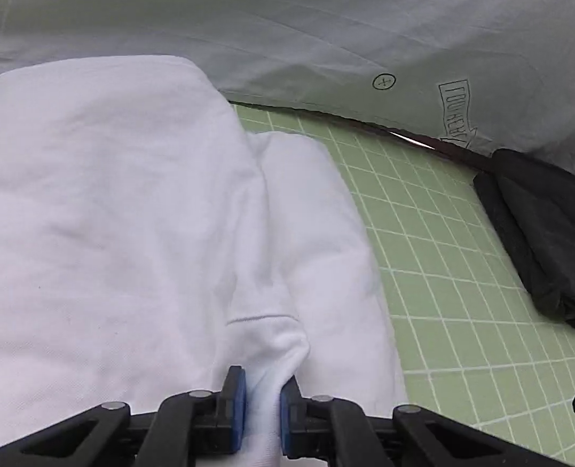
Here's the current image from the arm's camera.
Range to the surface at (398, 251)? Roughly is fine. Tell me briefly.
Depth: 0.34 meters.
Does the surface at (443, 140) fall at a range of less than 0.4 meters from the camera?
no
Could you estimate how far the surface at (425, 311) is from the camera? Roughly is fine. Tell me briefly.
Around 0.30 meters.
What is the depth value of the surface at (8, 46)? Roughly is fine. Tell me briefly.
About 0.33 meters.
